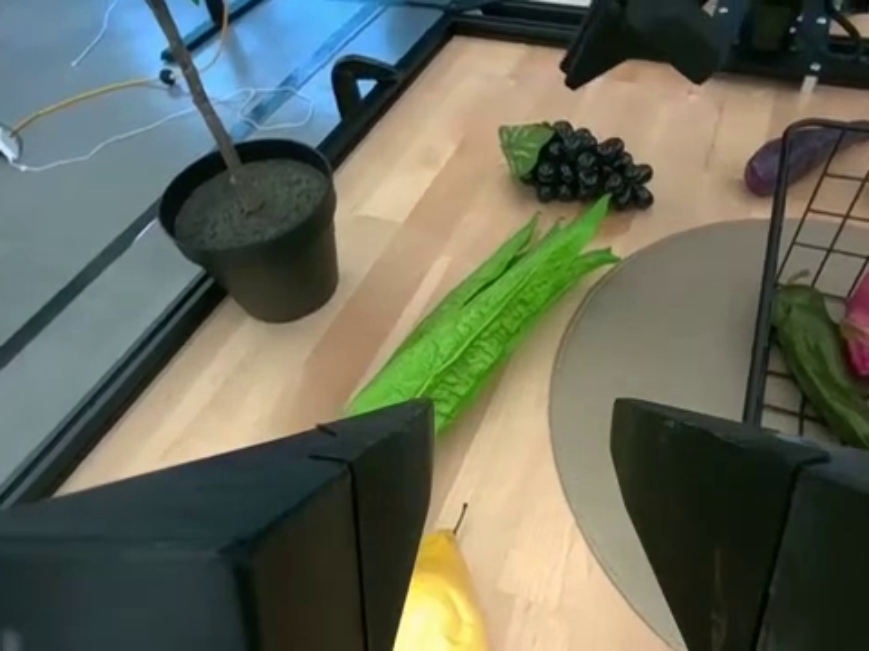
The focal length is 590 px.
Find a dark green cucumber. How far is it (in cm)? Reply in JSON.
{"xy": [806, 331], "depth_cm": 41.2}
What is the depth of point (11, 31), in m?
3.163
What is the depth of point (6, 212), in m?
2.084
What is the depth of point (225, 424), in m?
0.433
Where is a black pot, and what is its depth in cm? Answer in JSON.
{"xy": [276, 273], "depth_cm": 44.0}
